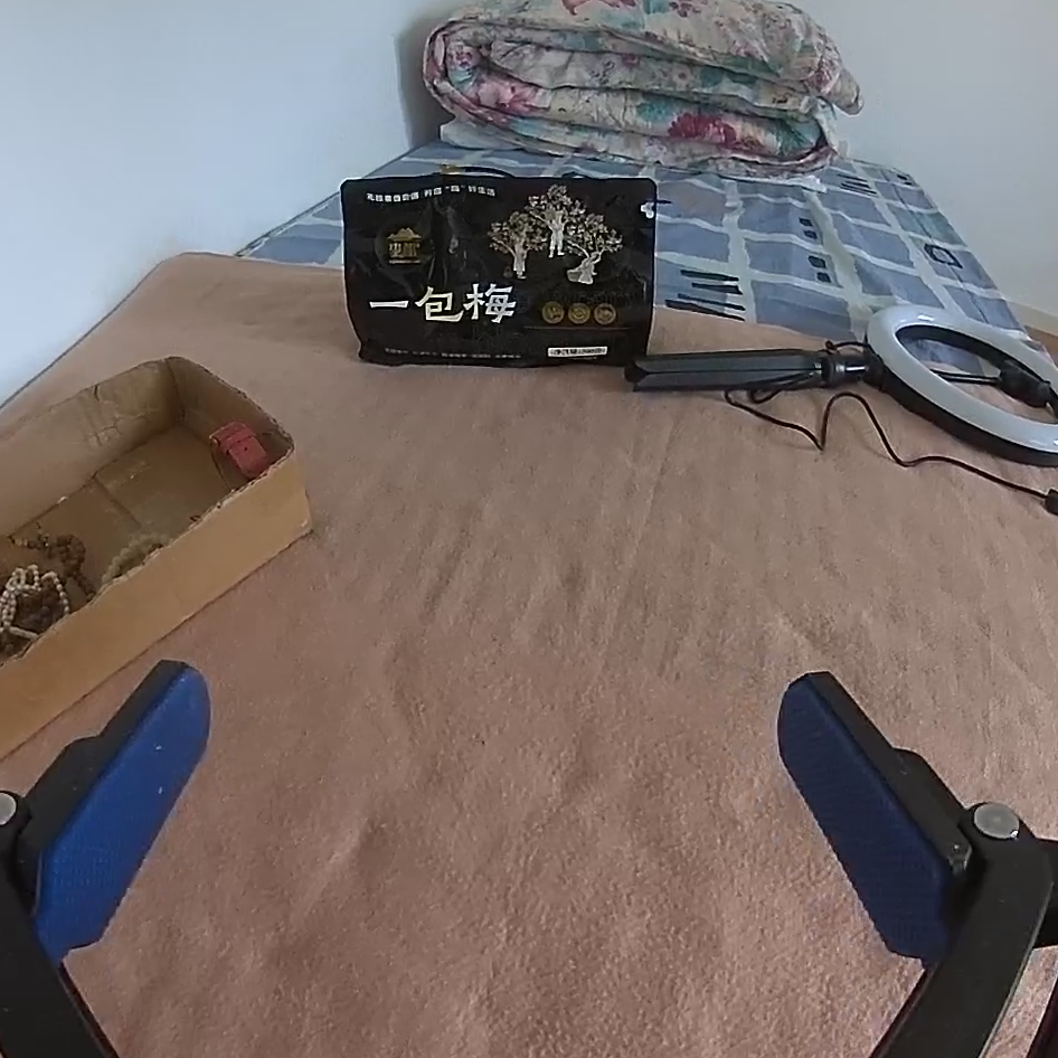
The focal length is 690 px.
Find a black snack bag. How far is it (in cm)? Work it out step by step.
Pixel: (484, 266)
Endpoints: (345, 265), (654, 268)
Apparent size = √((654 - 345)² + (268 - 265)²) = 309 px
Actual size ≈ 23.4 cm
Depth = focal length · actual size / apparent size = 690 · 23.4 / 309 = 52.3 cm
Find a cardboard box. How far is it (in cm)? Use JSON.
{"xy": [119, 463], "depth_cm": 43.5}
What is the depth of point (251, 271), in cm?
67.8
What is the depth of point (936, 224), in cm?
96.8
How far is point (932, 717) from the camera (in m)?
0.284
